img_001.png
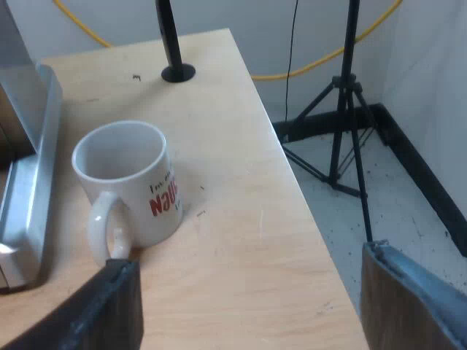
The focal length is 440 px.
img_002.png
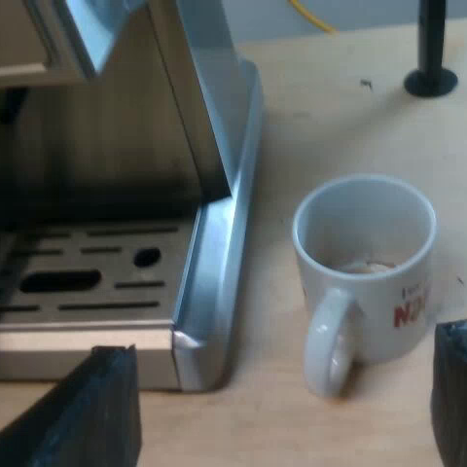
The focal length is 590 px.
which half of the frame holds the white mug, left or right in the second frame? right
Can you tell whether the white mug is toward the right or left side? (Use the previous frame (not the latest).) left
